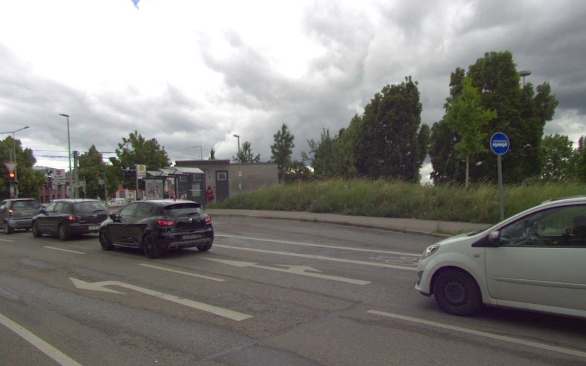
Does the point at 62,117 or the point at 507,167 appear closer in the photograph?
the point at 507,167

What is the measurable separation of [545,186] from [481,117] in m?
4.64

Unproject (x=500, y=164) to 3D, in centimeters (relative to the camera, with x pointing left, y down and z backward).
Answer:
(-1188, -101, -2413)

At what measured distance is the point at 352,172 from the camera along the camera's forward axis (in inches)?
1639

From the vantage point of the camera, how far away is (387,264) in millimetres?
8735

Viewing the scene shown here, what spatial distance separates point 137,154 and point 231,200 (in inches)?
547

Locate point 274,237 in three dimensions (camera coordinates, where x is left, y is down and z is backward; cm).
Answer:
(61, 177, -1426)

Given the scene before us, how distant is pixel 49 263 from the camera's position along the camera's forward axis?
10.2 m

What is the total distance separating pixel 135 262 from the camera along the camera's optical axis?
32.2 ft

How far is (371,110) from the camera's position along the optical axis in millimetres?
33828

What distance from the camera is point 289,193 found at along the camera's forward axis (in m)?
26.6

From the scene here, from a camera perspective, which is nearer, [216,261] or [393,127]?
[216,261]

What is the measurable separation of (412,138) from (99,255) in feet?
86.5

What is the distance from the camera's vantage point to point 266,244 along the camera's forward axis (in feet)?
41.4

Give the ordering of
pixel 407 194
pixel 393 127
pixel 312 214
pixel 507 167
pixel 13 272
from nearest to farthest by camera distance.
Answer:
1. pixel 13 272
2. pixel 407 194
3. pixel 312 214
4. pixel 507 167
5. pixel 393 127

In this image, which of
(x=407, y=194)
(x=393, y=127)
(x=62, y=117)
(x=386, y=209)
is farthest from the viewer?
(x=62, y=117)

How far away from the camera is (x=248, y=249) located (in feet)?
38.5

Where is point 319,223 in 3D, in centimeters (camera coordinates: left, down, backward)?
(-117, 171, -1850)

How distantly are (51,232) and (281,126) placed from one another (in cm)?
1966

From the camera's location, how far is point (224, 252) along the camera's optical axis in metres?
11.3

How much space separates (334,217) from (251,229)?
463 centimetres

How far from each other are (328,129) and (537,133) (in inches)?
597

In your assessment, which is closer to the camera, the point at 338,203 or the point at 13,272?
the point at 13,272
